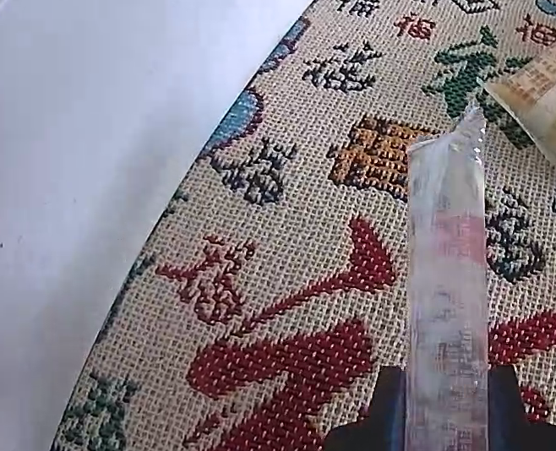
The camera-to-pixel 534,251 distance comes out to 15.5 cm.
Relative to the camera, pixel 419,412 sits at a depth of 10.6 cm.
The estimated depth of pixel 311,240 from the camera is 16.5 cm.
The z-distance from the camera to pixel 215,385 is 14.3 cm.
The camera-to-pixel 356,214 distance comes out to 16.9 cm.
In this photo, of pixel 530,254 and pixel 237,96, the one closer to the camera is pixel 530,254.
